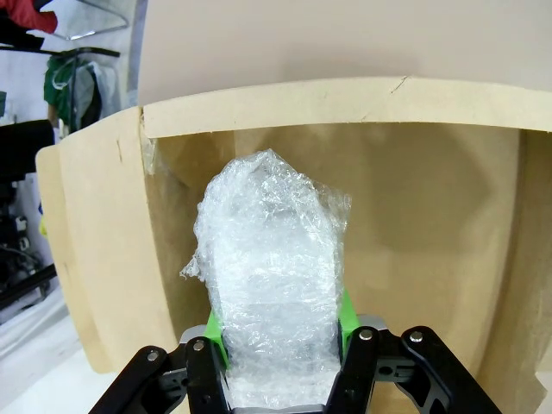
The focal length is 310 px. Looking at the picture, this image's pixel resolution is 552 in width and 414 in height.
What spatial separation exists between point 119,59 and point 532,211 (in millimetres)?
1528

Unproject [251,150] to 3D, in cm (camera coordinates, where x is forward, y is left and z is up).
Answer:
(19.2, 1.7, 3.8)

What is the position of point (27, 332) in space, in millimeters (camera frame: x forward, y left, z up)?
(1030, 1158, -554)

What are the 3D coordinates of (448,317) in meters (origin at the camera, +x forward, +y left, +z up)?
(0.184, -0.115, -0.072)

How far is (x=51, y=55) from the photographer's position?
106.9 cm

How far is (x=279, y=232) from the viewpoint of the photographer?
10.6 cm

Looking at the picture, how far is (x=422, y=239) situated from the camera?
177 mm

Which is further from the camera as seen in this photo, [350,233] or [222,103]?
[350,233]

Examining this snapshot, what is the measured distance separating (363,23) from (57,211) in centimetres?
27.0

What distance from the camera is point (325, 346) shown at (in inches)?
4.40

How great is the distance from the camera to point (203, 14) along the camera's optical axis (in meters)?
0.180

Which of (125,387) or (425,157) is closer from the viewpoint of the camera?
(125,387)

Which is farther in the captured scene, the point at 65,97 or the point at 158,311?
the point at 65,97

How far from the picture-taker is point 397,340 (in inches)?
3.94

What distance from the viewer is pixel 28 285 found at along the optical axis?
3.692ft

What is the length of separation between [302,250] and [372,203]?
0.291 ft

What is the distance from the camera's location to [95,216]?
159mm

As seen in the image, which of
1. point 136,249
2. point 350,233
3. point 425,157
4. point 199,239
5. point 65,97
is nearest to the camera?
point 199,239

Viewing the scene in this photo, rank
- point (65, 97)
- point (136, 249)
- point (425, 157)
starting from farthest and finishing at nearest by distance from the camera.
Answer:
point (65, 97)
point (425, 157)
point (136, 249)

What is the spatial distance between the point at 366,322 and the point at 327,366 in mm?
24

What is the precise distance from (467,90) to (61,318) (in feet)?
5.479

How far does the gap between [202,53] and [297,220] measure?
14.7cm

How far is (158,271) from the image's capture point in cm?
12.9
